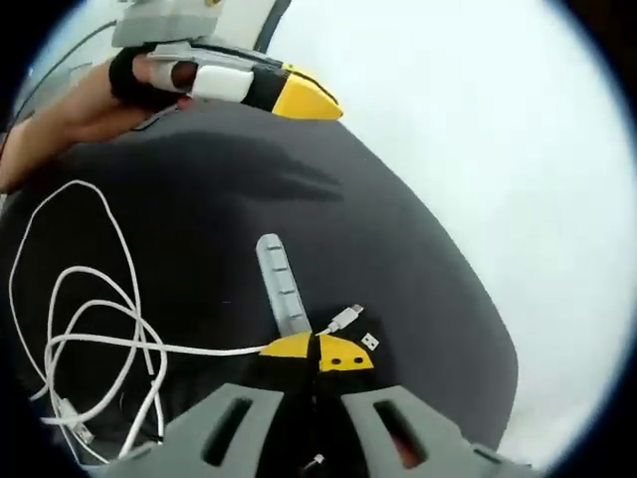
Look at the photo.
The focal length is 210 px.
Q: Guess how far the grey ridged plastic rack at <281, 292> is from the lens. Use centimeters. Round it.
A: about 13 centimeters
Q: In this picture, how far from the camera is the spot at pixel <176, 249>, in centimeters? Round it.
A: about 12 centimeters
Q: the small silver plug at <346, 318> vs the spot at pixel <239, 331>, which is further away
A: the small silver plug at <346, 318>
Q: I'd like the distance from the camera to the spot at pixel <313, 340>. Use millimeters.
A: about 103 millimeters
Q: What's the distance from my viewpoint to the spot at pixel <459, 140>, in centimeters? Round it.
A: about 25 centimeters
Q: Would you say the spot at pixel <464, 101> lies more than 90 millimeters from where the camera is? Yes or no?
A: yes
